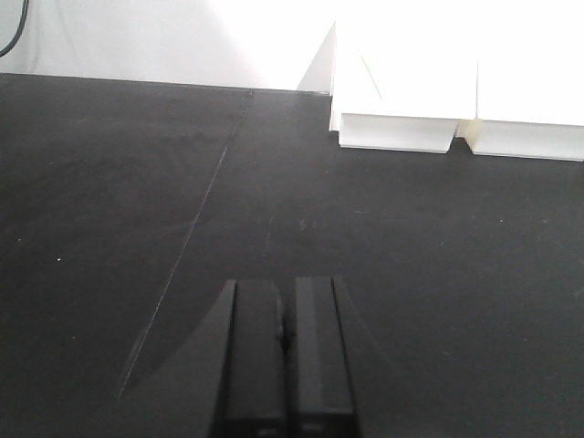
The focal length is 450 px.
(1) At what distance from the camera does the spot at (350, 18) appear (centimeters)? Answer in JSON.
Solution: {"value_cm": 66.1}
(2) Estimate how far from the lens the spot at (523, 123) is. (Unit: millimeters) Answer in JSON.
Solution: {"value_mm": 493}
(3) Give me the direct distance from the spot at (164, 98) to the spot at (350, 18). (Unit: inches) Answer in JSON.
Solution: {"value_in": 11.6}
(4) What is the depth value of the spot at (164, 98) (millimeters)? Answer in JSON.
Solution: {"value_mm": 659}
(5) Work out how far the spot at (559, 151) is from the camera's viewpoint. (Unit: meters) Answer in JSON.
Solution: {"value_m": 0.514}
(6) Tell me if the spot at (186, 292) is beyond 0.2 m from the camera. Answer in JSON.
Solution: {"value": true}
